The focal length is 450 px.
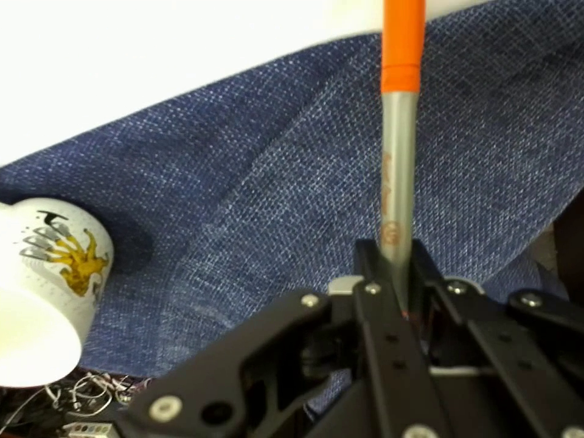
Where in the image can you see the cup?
[35, 273]

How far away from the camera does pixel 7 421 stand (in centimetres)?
149.2

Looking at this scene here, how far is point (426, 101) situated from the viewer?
0.807ft

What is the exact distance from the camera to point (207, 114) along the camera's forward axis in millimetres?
250

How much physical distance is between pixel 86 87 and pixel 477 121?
223mm

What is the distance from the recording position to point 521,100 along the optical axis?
25.6cm

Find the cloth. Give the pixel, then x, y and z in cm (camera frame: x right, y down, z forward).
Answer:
(278,201), at (-0.8, -1.1, 27.7)

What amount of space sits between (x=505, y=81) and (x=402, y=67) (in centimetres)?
14.1

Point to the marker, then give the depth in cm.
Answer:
(399, 141), 14.5 cm

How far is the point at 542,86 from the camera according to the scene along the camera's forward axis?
9.95 inches

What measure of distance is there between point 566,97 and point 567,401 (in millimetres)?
239

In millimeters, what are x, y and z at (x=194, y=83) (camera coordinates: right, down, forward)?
(-53, -74, 246)

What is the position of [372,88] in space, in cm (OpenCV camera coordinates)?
(4.3, -6.9, 23.5)

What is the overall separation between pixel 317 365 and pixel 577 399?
0.210ft

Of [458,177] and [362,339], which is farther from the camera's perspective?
[458,177]

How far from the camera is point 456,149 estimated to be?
26.9cm

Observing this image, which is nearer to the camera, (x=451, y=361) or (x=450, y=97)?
(x=451, y=361)

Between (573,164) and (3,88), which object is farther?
(573,164)

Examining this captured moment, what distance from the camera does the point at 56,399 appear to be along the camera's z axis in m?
1.650

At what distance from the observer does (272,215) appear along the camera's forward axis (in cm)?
28.3
